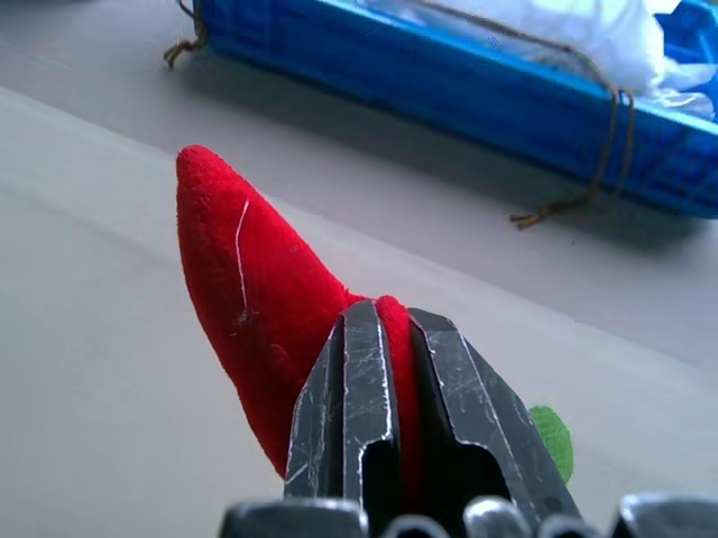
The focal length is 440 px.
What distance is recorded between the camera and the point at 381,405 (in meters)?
0.06

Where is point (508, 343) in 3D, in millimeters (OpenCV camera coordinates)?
(68, 33, 194)

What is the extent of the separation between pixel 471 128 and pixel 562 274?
0.325 ft

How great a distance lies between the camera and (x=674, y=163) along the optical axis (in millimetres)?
237

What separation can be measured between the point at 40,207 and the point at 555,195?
0.26 m

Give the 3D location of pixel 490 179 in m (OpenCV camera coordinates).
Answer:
(0.080, -0.052, 0.256)

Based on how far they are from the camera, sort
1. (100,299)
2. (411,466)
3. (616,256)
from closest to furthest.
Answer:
1. (411,466)
2. (100,299)
3. (616,256)

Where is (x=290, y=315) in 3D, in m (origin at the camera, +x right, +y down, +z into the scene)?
(-0.013, 0.010, 0.094)

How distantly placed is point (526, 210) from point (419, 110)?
0.09 m

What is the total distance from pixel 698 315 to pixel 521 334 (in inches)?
4.15

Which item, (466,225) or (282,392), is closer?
(282,392)

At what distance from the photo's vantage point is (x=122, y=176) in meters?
0.21

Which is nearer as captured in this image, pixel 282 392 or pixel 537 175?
pixel 282 392

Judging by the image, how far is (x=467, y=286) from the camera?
209 mm

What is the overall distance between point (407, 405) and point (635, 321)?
196 mm

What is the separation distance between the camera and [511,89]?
237 mm

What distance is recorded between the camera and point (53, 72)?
0.821 ft

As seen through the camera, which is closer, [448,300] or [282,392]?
[282,392]

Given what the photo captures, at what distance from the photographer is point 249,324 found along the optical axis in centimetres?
9.2

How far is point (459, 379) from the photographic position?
0.07 metres

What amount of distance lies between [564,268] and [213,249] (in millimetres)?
190

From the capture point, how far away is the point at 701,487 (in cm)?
17.2

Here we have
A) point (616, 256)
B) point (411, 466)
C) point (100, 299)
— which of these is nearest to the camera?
point (411, 466)
